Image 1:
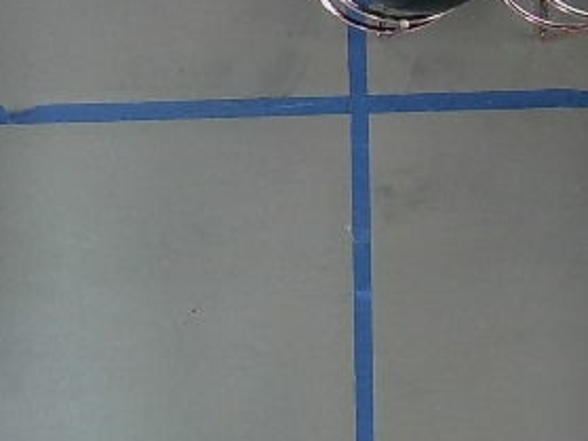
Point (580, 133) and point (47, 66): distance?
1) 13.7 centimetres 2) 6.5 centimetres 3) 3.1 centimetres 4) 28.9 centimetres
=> 4
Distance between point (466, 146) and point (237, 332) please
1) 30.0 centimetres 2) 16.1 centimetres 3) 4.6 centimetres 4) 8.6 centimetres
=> 2
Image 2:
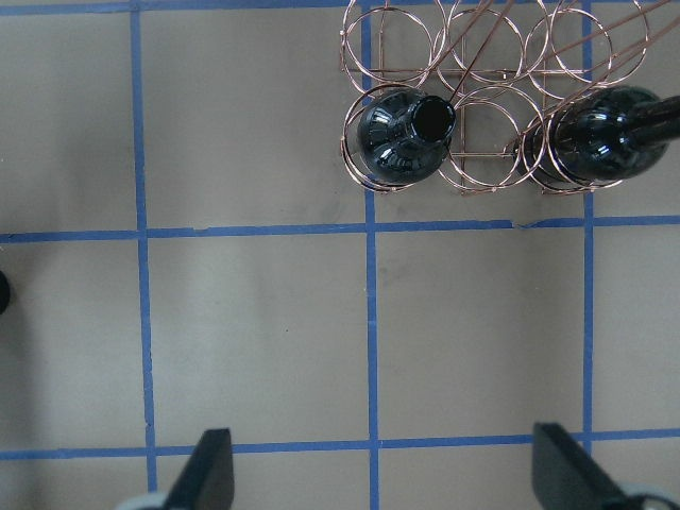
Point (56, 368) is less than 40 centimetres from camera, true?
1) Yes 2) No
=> 2
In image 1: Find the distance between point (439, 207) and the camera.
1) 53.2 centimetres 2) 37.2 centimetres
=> 1
